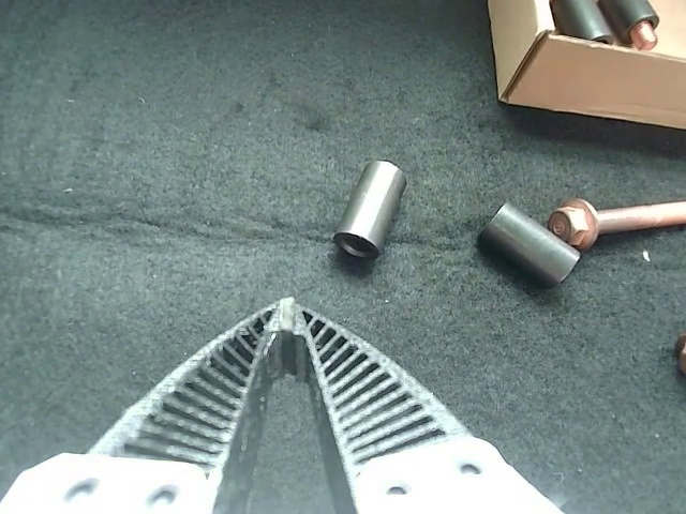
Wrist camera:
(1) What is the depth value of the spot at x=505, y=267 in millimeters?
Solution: Around 191 mm
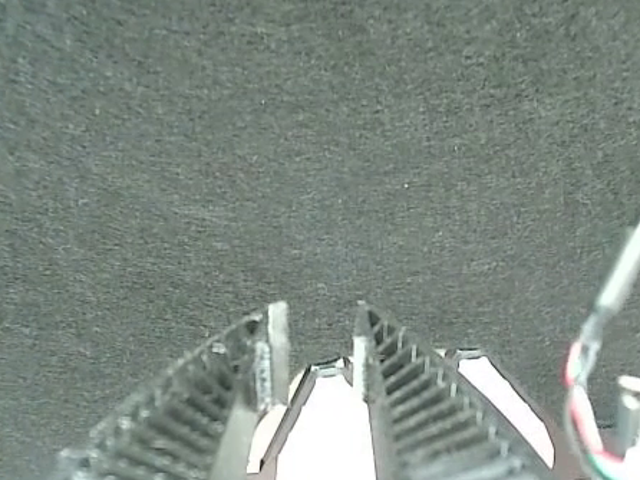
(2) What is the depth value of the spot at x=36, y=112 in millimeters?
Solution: Around 190 mm
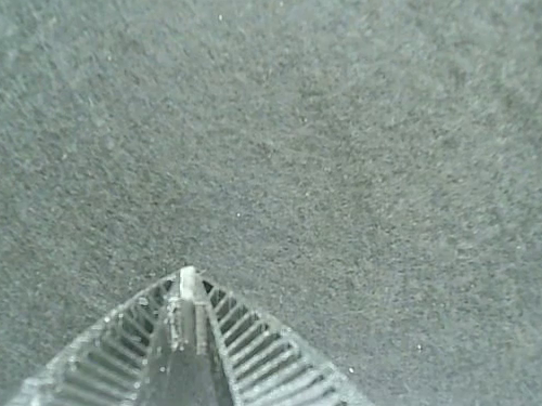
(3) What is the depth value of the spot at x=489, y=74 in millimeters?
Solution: Around 136 mm
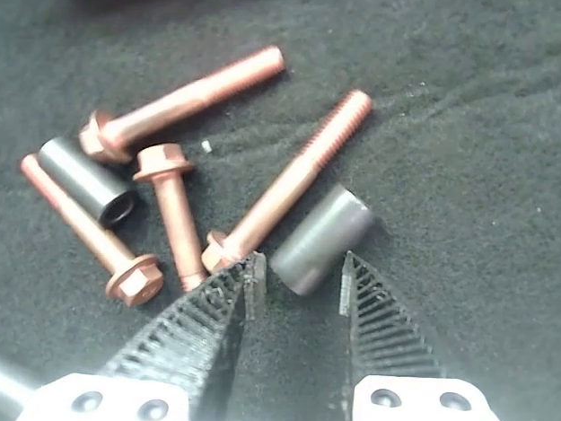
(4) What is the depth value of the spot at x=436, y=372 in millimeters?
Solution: Around 87 mm
